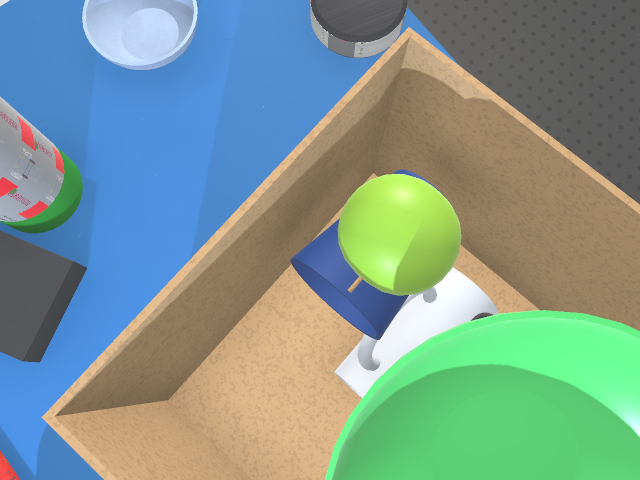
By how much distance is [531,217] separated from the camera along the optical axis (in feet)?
1.261

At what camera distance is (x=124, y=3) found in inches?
21.95

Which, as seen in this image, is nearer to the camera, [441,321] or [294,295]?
[441,321]

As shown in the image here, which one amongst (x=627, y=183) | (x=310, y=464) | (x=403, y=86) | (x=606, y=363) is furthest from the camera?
(x=627, y=183)

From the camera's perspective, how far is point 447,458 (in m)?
0.326

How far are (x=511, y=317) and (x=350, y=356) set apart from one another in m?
0.209

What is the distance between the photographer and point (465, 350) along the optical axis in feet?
0.992

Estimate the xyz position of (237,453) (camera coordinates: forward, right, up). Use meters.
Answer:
(0.481, -0.064, -0.166)

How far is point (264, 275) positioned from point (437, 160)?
0.148m

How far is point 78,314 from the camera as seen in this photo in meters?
0.507

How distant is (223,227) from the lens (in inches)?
11.69

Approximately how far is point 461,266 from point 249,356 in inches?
7.46

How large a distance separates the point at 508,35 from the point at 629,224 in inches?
56.83

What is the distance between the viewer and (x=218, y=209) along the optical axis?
20.74 inches

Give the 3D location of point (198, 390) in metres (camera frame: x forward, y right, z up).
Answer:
(0.491, -0.097, -0.120)

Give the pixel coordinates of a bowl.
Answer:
(140, 30)

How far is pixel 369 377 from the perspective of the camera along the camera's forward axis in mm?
432

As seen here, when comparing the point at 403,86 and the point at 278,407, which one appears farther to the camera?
the point at 278,407
